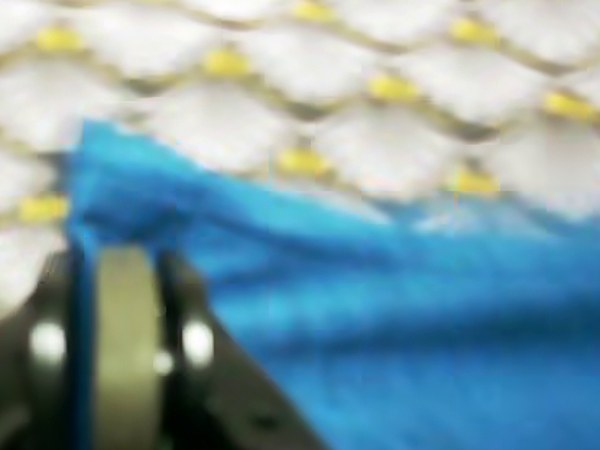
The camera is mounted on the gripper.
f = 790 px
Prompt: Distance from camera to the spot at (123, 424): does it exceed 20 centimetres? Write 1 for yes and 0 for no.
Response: 0

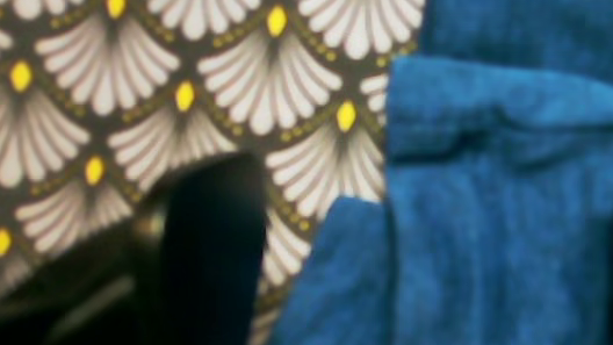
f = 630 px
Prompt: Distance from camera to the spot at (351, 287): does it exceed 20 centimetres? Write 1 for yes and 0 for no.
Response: 0

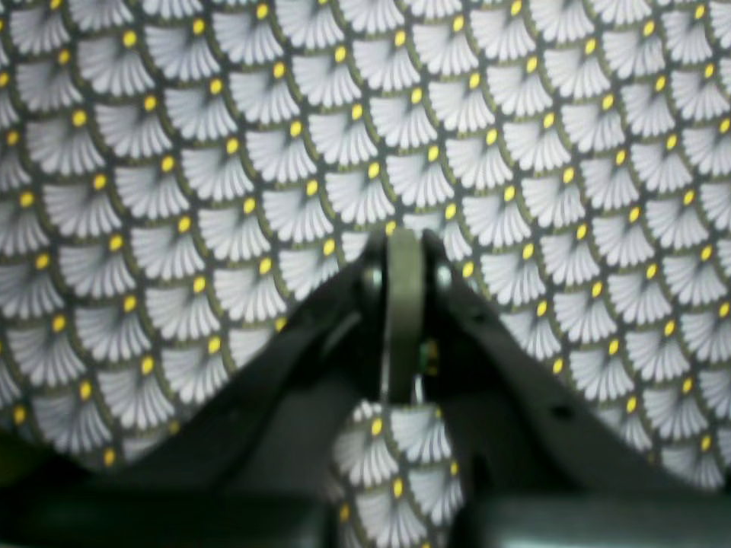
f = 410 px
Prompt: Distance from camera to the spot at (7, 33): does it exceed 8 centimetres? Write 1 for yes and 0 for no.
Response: 1

